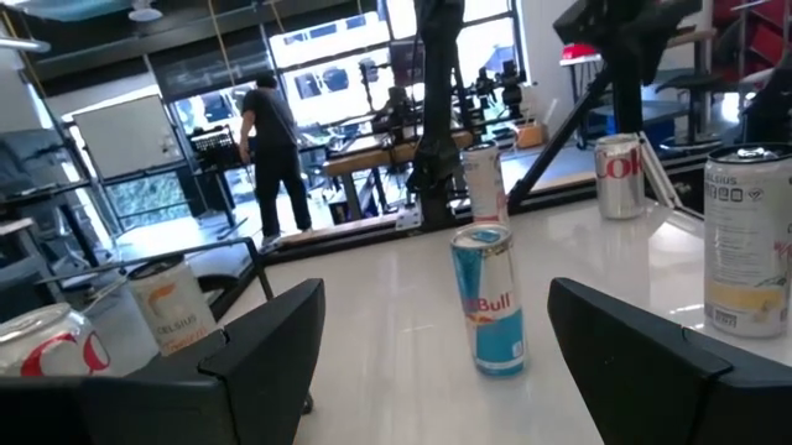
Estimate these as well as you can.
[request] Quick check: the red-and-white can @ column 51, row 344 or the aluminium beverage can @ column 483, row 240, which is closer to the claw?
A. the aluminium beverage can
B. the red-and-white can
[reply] A. the aluminium beverage can
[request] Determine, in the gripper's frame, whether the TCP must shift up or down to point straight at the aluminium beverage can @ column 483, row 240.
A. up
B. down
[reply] B. down
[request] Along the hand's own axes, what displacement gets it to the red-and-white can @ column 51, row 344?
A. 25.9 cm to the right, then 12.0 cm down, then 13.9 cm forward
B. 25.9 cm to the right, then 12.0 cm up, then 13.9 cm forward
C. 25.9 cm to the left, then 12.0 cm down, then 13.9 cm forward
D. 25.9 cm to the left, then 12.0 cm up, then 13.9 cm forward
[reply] C. 25.9 cm to the left, then 12.0 cm down, then 13.9 cm forward
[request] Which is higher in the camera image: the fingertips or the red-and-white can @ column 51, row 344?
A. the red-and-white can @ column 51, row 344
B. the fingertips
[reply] B. the fingertips
